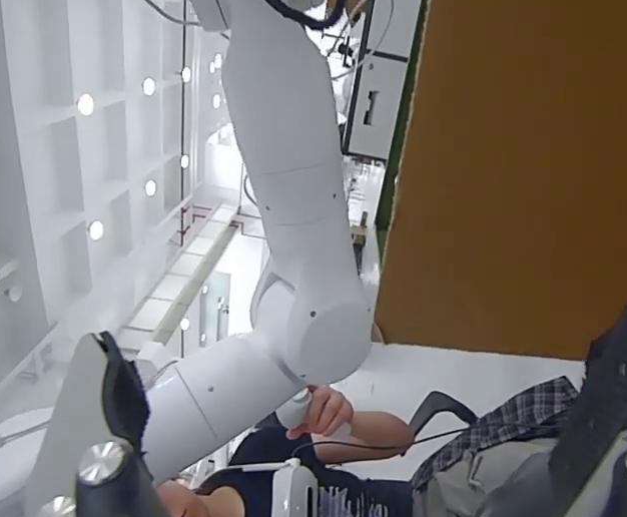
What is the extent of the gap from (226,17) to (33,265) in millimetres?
5706

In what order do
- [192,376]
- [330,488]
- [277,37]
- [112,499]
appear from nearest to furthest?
[112,499]
[277,37]
[192,376]
[330,488]

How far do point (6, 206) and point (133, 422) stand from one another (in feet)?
19.366

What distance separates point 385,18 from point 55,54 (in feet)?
15.960

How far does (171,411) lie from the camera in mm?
403

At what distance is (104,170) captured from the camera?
620.1cm

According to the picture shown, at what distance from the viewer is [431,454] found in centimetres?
91.9

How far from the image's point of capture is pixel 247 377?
420 millimetres

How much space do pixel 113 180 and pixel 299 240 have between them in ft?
21.402

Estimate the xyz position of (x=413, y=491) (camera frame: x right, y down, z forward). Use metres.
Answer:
(0.183, 0.449, 0.865)

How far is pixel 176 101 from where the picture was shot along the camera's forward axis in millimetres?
7287

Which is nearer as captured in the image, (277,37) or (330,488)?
(277,37)

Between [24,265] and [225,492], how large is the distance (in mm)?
5362

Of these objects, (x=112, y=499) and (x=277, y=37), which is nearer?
(x=112, y=499)

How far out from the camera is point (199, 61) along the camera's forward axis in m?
7.229

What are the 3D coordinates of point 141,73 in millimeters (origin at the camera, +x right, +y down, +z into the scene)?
(-2271, -2407, 6765)

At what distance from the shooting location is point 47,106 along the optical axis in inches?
211.16

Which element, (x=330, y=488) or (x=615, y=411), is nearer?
(x=615, y=411)

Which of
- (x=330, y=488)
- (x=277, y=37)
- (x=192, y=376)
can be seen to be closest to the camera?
(x=277, y=37)

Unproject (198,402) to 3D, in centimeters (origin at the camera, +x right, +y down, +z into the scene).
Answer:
(-10.0, 12.2, 40.8)

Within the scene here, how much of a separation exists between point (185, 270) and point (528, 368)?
18.848 feet

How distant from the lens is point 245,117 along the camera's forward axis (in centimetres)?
35.6

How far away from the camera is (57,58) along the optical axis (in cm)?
530.1
